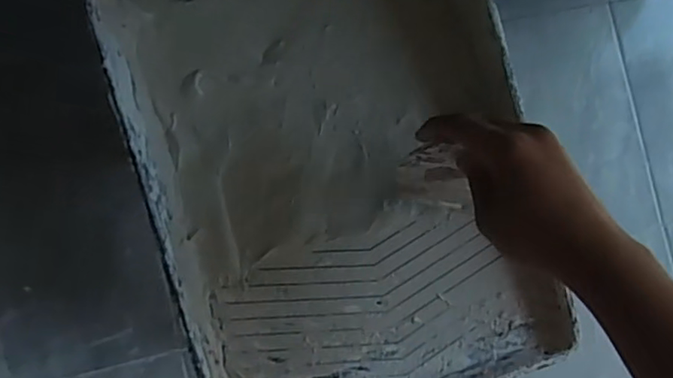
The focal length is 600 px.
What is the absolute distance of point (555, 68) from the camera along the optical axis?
943 millimetres

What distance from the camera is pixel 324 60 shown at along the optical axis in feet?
1.579

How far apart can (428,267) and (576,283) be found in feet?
0.565

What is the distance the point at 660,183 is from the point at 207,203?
0.797 meters

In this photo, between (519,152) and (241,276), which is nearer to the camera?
(519,152)

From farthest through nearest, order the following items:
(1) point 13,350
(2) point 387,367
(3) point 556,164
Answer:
(1) point 13,350 → (2) point 387,367 → (3) point 556,164

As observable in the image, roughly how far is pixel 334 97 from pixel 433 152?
0.118 meters

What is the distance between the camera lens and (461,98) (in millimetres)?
481

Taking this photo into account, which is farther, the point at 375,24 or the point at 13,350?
the point at 13,350

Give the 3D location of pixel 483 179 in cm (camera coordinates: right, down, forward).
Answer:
(8.9, -0.6, 35.3)

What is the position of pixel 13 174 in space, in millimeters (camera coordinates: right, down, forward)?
(-451, -21, 937)

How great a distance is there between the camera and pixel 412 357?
1.522 ft

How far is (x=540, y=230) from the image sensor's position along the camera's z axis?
0.323 meters

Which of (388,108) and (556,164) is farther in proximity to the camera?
(388,108)

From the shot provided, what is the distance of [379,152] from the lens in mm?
479

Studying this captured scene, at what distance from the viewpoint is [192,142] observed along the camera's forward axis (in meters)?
0.477

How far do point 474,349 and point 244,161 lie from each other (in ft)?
0.761

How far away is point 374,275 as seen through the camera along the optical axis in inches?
18.62

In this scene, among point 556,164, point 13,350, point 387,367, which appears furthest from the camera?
point 13,350

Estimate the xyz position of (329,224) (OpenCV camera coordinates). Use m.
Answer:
(-0.003, 0.027, 0.475)

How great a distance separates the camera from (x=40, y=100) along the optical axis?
909mm

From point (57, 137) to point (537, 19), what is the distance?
0.741 meters

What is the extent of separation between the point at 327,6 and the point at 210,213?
18.7cm
